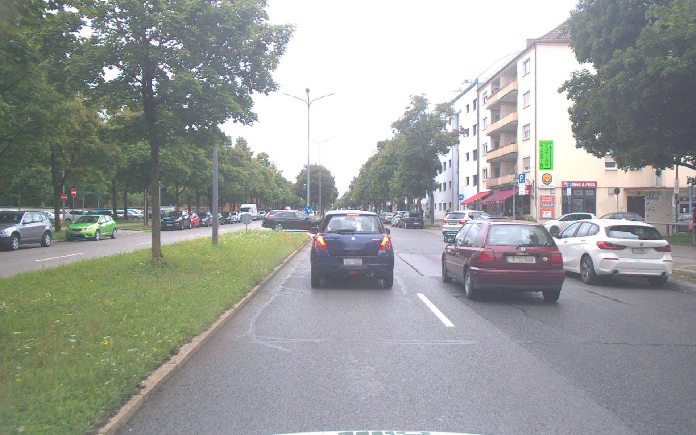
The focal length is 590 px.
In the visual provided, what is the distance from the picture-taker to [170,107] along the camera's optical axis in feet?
39.9

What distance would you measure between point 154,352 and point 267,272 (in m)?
6.37

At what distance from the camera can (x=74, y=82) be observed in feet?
38.1

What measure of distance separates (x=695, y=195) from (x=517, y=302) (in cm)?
4560

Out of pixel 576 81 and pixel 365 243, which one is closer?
pixel 365 243

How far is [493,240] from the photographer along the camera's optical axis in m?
9.66

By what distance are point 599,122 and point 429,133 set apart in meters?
29.0

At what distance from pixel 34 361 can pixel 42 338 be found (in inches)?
54.2

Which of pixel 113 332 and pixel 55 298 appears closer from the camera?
pixel 113 332

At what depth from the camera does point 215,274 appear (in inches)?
430

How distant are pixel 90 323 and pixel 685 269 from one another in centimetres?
1512

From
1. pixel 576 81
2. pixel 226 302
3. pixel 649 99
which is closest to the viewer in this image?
pixel 226 302

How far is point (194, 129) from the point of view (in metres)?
12.0

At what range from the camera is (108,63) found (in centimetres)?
1128

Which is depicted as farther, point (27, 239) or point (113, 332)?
point (27, 239)

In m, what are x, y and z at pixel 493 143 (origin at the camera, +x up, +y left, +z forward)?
(7.30, -15.09, 63.28)

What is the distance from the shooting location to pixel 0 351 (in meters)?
5.44

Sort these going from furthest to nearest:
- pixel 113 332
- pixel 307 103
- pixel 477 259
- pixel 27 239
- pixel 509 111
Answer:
pixel 509 111, pixel 307 103, pixel 27 239, pixel 477 259, pixel 113 332

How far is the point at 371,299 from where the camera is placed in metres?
10.6

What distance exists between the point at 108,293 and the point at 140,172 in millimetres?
44666

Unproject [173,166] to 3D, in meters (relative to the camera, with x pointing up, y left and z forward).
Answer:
(4.18, 16.57, 53.65)

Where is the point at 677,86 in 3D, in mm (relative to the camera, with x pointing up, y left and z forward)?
(4454, -11861, 21420)

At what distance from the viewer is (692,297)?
456 inches
